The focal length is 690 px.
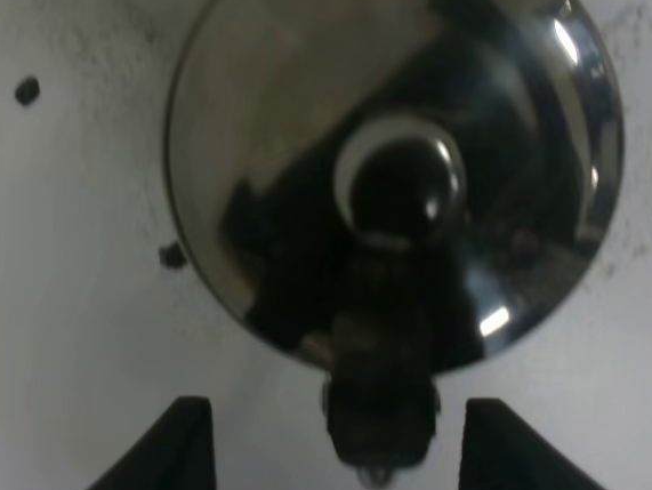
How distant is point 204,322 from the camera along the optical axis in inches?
9.31

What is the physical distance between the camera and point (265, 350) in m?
0.237

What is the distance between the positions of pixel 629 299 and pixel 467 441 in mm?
127

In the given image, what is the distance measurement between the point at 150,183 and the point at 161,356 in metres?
0.061

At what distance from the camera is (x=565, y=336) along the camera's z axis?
0.740 ft

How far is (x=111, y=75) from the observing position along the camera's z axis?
222mm

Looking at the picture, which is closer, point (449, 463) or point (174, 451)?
point (174, 451)

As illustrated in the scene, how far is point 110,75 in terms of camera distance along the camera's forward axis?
0.222 m

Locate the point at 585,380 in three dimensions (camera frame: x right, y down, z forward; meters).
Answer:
(0.085, 0.044, 0.228)

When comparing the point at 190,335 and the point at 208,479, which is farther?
the point at 190,335

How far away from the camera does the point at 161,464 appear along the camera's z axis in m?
0.095

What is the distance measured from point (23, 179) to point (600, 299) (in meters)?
0.192

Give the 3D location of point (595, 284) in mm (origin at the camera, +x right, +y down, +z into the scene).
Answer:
(85, 13, 221)

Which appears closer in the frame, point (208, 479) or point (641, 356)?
point (208, 479)

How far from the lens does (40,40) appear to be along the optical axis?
0.727 ft

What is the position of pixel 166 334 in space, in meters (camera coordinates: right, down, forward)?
(-0.055, 0.031, 0.239)

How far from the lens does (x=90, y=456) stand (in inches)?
9.94

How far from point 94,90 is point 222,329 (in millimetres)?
88

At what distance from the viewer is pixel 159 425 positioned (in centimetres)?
10.4

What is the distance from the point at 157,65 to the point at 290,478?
0.147m

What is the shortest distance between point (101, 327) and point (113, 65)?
8.8 centimetres
